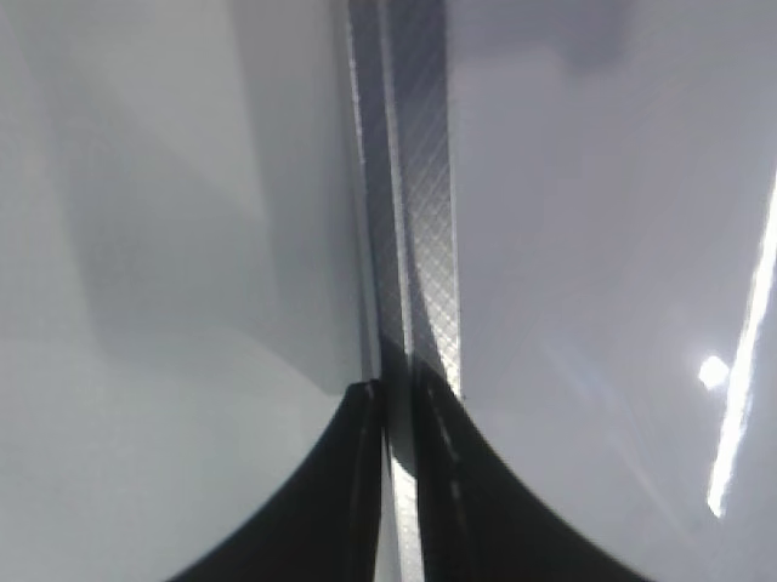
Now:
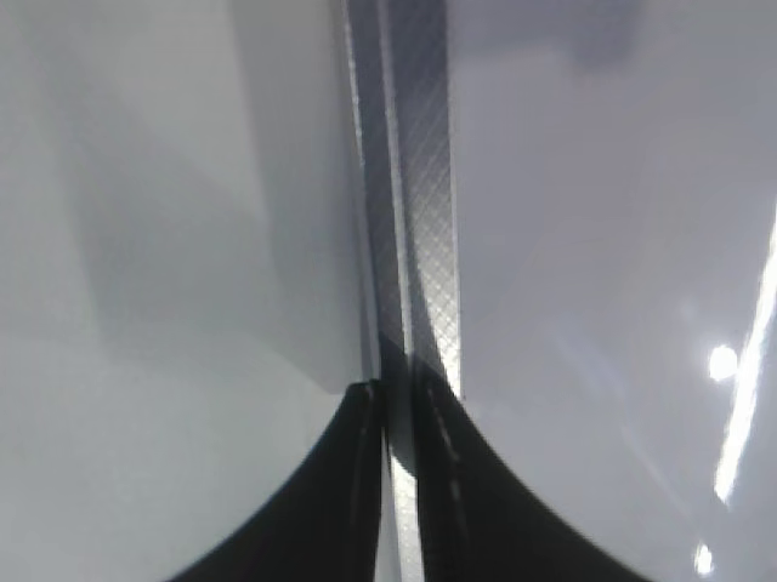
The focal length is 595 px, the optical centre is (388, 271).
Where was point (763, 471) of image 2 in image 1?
[753, 482]
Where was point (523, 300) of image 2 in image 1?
[517, 312]
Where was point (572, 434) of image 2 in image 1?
[565, 446]
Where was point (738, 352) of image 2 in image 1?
[729, 364]
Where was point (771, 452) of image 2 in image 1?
[761, 464]
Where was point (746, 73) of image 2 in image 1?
[734, 91]
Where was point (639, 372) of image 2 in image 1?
[631, 384]
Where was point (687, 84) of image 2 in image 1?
[677, 101]
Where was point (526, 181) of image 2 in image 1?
[519, 195]
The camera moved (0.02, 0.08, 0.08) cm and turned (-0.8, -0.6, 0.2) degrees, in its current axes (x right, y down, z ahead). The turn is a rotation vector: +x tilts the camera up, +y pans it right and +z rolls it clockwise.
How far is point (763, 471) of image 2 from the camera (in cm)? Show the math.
Match in image 1: (753, 482)
Lens distortion: small
Without the rotation = (753, 482) rotated by (0.8, 0.6, -0.2) degrees = (761, 473)
Shift in x = 761 - 763 = -2 px, too small to triangulate
Estimated depth ≈ 14.8 cm
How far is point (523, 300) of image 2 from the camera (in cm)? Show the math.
Match in image 1: (517, 312)
Lens distortion: small
Without the rotation = (517, 312) rotated by (0.8, 0.6, -0.2) degrees = (524, 303)
Shift in y = 303 - 300 = 3 px, too small to triangulate
Estimated depth ≈ 11.9 cm
